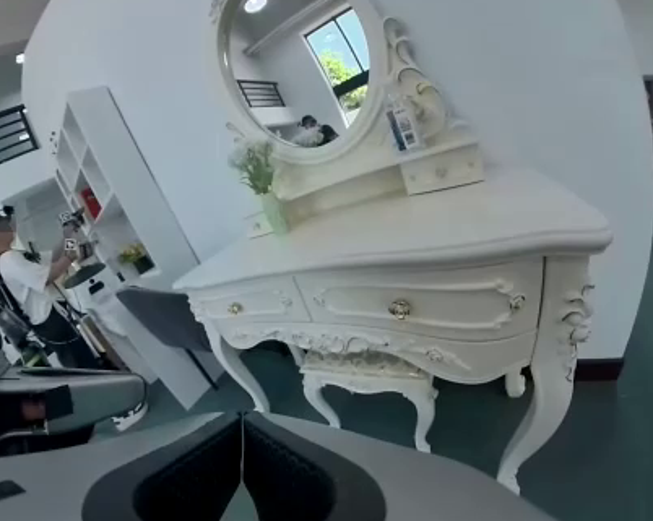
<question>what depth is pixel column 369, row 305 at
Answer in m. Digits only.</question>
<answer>0.418</answer>
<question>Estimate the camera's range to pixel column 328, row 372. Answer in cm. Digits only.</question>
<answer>63.2</answer>
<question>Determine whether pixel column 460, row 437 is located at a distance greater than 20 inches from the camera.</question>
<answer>Yes.</answer>
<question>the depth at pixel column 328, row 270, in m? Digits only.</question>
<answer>0.419</answer>
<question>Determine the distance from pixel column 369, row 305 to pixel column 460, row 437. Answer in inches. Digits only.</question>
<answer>27.7</answer>
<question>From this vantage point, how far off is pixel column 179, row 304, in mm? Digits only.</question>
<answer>728</answer>
